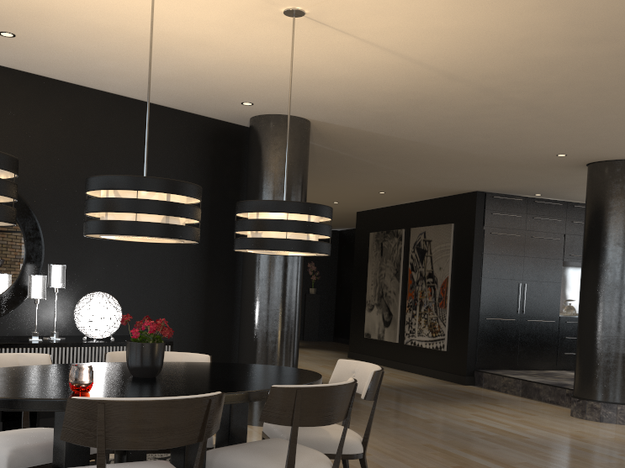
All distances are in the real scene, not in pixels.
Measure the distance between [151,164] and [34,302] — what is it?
1560 millimetres

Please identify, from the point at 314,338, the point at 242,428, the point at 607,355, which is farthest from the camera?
the point at 314,338

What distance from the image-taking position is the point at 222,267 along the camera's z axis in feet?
22.5

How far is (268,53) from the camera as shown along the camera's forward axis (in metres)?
4.94

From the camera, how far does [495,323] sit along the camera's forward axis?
34.7ft

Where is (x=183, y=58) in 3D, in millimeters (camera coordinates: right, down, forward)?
(-868, -1174, 5124)

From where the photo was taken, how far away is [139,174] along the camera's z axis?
626cm

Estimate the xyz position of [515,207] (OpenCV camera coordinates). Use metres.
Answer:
(2.89, -0.36, 10.80)

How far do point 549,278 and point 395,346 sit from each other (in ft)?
8.89

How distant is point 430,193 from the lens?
36.4 feet

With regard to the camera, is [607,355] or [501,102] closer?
[501,102]

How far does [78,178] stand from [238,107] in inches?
58.1

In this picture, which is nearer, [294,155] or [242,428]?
[242,428]

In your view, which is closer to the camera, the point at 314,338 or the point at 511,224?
the point at 511,224

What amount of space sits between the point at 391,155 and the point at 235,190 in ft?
6.73

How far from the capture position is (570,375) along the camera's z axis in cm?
1031

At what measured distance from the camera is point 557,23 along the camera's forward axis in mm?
4234

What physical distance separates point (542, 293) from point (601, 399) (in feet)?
10.9

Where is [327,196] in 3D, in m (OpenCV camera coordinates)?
(0.24, -0.59, 11.95)

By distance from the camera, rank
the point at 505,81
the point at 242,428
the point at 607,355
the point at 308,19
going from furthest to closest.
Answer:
the point at 607,355, the point at 505,81, the point at 308,19, the point at 242,428

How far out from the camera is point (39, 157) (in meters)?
5.64

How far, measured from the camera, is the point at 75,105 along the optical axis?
5872 millimetres

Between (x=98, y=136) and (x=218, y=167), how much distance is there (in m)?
1.22
